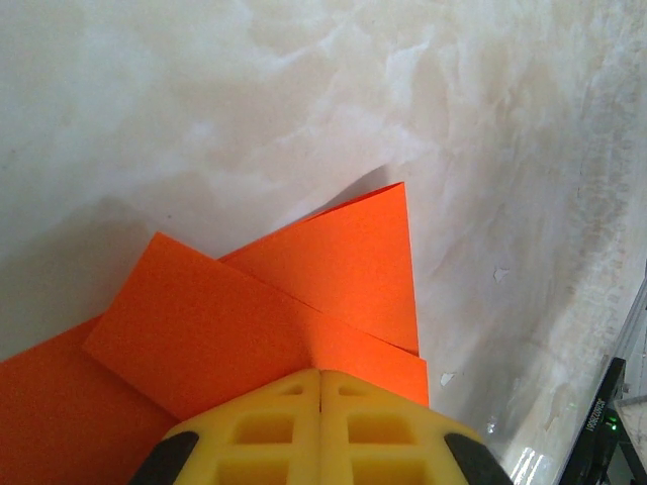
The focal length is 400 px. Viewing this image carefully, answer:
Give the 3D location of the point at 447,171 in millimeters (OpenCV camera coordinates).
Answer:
(42, -24, 127)

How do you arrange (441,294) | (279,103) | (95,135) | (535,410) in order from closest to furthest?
(95,135), (279,103), (441,294), (535,410)

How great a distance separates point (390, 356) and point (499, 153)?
0.093m

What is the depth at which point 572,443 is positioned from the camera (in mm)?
329

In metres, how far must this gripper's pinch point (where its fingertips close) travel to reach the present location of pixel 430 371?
0.058

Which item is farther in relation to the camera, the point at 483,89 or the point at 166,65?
the point at 483,89

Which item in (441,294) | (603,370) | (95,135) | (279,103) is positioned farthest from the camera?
(603,370)

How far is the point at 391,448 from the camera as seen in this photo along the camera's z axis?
61 millimetres

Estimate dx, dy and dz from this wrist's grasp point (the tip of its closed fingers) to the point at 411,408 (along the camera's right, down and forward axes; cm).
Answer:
(1.7, -0.4, -2.1)

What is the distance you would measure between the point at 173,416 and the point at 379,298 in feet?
0.186

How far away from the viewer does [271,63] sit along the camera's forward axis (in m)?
0.076

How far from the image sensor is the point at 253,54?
73mm

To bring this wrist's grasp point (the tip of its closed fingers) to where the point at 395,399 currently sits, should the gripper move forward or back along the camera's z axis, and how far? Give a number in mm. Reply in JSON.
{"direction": "back", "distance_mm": 18}

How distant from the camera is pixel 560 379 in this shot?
0.268 meters

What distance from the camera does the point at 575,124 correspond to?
0.708 feet

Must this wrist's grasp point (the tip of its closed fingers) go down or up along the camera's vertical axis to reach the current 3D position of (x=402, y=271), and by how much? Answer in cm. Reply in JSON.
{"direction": "up", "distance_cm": 2.7}

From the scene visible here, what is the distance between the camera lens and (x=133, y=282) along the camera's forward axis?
0.062 metres

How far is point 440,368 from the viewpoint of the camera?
0.467ft

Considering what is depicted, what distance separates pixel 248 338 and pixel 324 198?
0.115ft

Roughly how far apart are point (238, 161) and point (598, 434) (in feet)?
1.389

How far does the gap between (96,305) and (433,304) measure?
10.2 centimetres

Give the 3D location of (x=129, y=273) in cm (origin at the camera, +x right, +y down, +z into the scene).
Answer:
(-3.0, 0.4, 6.3)

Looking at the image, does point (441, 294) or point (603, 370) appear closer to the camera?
point (441, 294)

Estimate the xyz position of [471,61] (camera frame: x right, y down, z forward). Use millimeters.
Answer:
(50, -60, 129)

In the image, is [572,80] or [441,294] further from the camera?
[572,80]

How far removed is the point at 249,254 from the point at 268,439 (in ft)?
0.114

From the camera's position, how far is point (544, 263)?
20.9 centimetres
